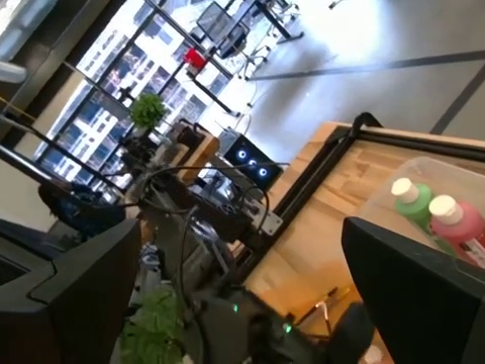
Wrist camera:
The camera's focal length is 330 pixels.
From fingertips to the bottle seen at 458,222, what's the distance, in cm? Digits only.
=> 37.6
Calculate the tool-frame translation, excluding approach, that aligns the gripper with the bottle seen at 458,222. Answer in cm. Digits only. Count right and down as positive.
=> 26.5, 12.2
